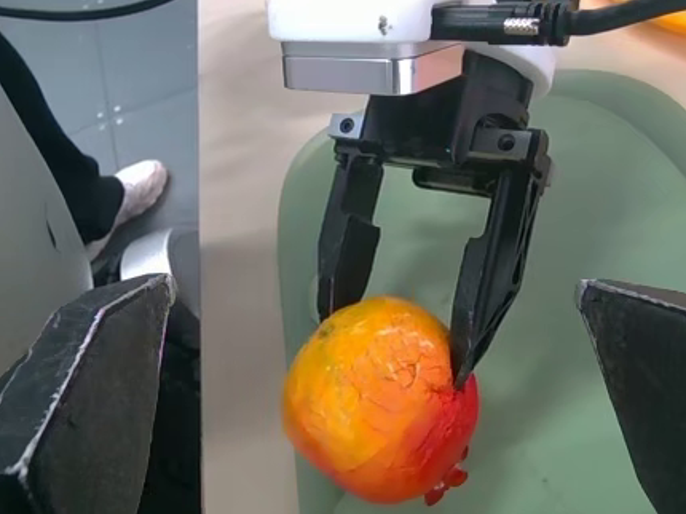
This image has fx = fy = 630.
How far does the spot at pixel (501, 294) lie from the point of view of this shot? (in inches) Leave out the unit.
8
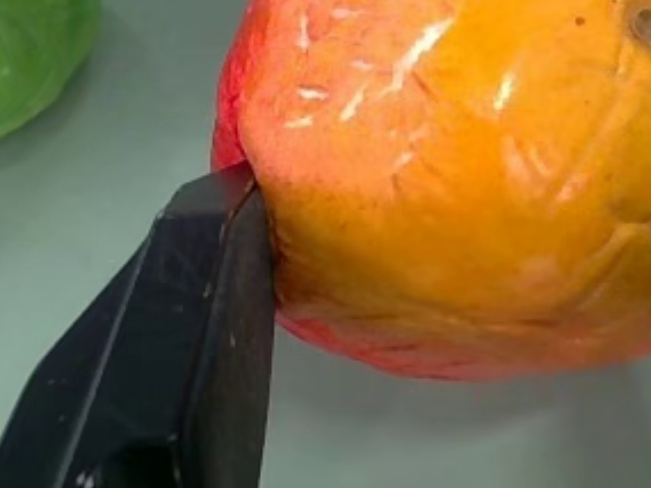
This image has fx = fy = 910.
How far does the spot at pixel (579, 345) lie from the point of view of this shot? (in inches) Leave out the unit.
4
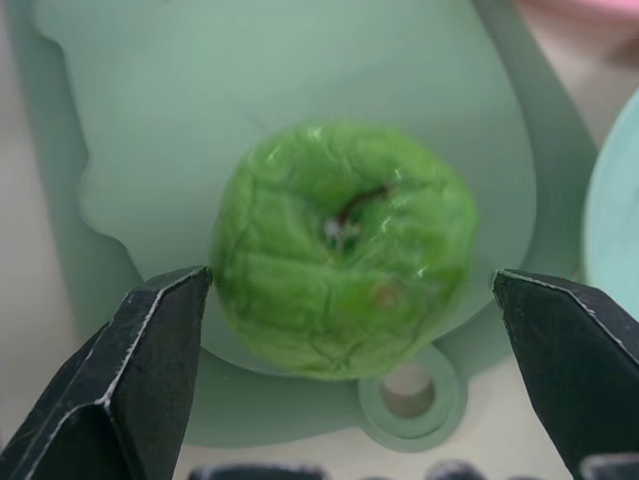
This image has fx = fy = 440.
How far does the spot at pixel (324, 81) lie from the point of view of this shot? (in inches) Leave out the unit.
7
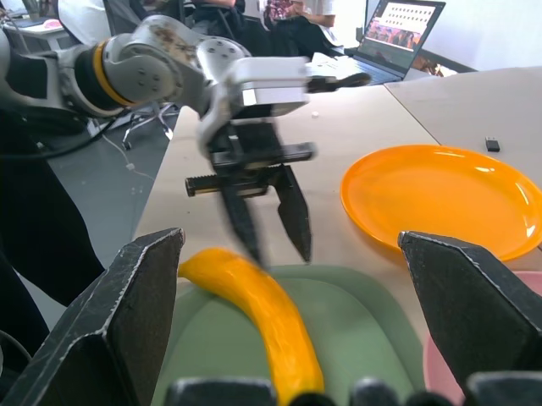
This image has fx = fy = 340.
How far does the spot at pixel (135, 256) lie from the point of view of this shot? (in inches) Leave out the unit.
3
